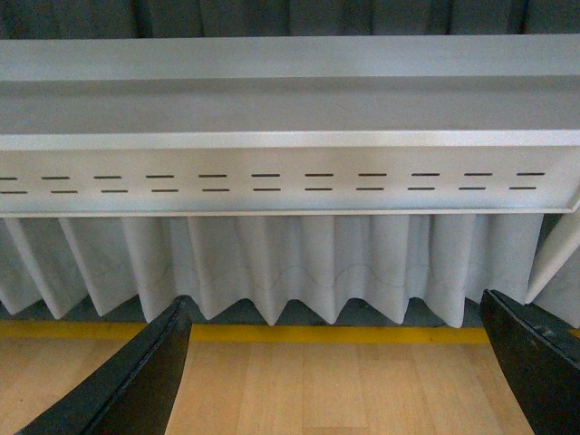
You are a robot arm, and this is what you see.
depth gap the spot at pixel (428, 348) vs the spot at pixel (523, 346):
686 mm
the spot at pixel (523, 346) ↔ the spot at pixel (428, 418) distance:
688 mm
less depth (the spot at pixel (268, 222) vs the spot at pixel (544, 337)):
The spot at pixel (544, 337)
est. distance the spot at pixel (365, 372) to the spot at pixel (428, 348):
150 mm
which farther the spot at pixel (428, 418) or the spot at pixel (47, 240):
The spot at pixel (47, 240)
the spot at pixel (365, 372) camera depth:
731 mm
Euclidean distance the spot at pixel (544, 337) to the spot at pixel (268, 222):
655 mm
